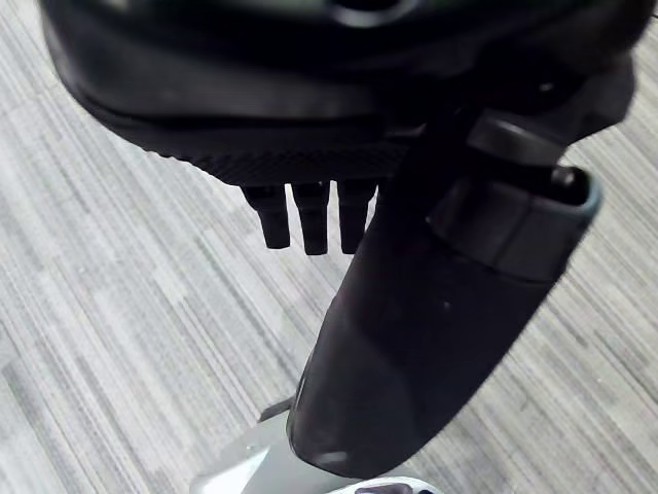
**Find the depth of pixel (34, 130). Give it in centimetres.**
~73.6 cm

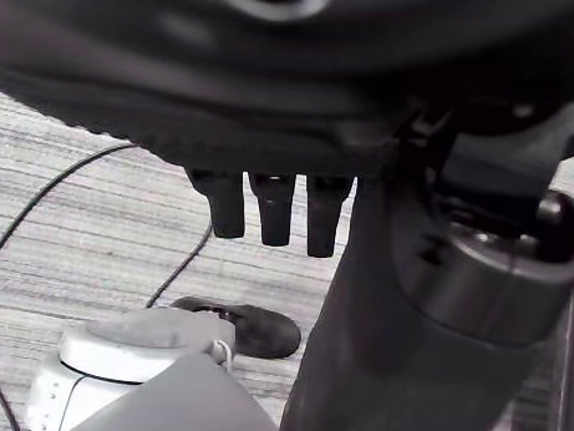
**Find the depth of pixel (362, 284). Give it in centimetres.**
~8.1 cm

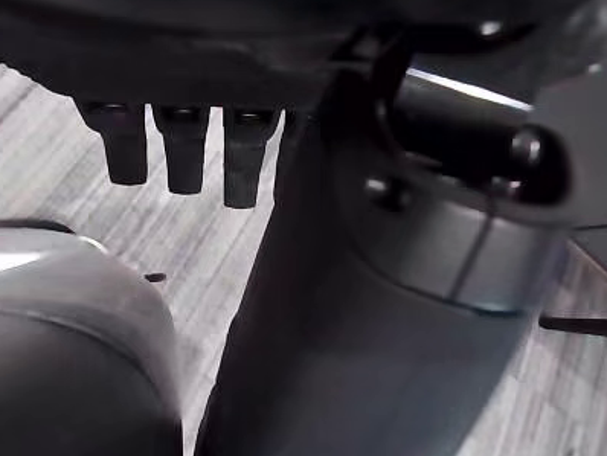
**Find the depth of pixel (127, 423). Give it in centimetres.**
~12.2 cm

